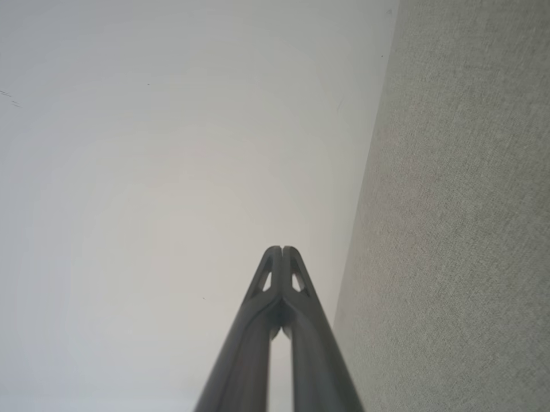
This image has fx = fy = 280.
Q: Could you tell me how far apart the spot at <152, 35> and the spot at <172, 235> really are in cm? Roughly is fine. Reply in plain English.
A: The segment joining the spot at <152, 35> and the spot at <172, 235> has a length of 37cm.
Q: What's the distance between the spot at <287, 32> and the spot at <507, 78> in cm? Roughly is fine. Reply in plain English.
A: The spot at <287, 32> and the spot at <507, 78> are 41cm apart.
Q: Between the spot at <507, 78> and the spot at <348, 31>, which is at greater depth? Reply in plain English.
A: Depth comparison of the spot at <507, 78> and the spot at <348, 31>: the farther is the spot at <348, 31>.
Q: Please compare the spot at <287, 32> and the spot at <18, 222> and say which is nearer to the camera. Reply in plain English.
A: Looking at the spot at <287, 32> and the spot at <18, 222>, the camera sits closer to the spot at <287, 32>.
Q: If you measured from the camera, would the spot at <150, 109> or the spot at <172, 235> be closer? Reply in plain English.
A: Of the spot at <150, 109> and the spot at <172, 235>, the camera is closer to the spot at <150, 109>.
